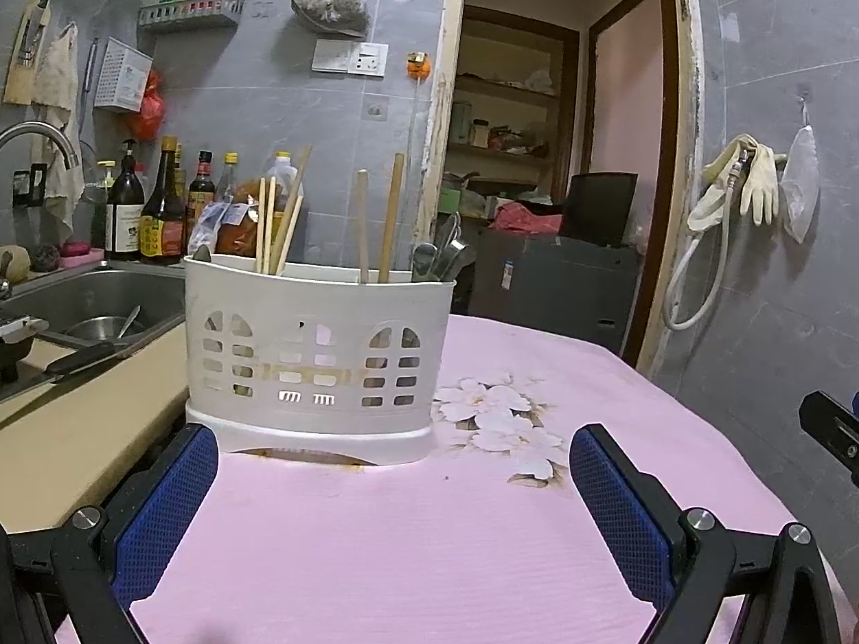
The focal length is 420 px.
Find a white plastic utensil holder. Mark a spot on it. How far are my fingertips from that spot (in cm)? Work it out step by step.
Where the fingertips would meet: at (389, 417), depth ≈ 13.1 cm
White plastic utensil holder: at (301, 360), depth ≈ 25.9 cm
Ahead = object depth − fingertip depth = 25.9 − 13.1 = 12.8 cm
Right of the fingertips ≈ -5.5 cm
Down from the fingertips ≈ -0.2 cm
Distance = √(ahead² + right² + down²) = √(12.8² + (-5.5)² + (-0.2)²) = 13.9 cm
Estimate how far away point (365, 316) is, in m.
0.258
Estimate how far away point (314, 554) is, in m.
0.191
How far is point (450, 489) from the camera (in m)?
0.260
